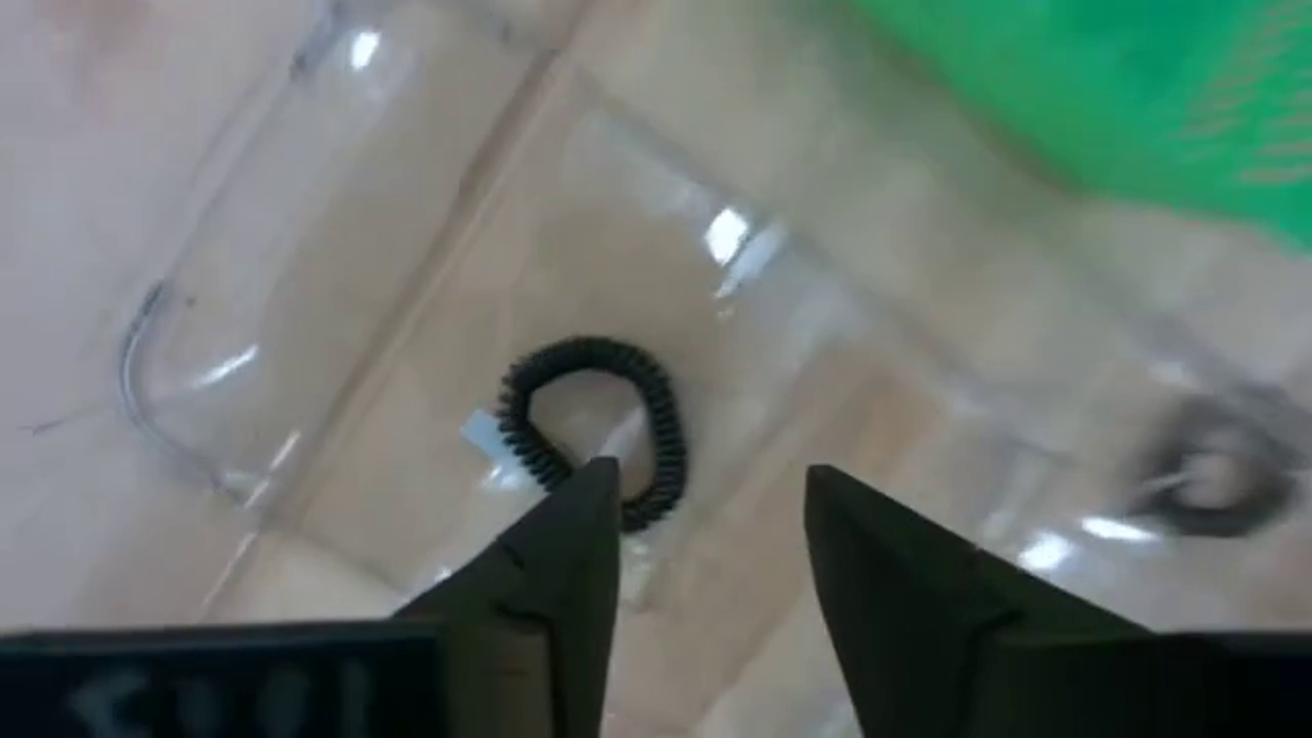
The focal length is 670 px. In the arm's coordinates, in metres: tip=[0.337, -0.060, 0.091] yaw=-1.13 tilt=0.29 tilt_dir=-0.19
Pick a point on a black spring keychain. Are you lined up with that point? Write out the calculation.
Black spring keychain: at (577, 355)
Where the gripper would land: (652, 413)
Offset right in the picture ≈ -0.020 m
Offset up in the picture ≈ 0.016 m
Picture right, in the arm's axes = (cos(yaw), sin(yaw)) = (cos(-1.13), sin(-1.13)) = (0.427, -0.904)
Picture up, in the arm's axes = (-sin(yaw), cos(yaw)) = (0.904, 0.427)
Move = offset right × picture right + offset up × picture up = -0.020 × (0.427, -0.904) + 0.016 × (0.904, 0.427) = (0.006, 0.025) m
New position = tip + move = (0.337, -0.060) + (0.006, 0.025) = (0.343, -0.035) m
Distance to move = √(0.006² + 0.025²) = 0.026 m
Lined up (within 0.02 m)? 0.026 ≥ 0.02, so no
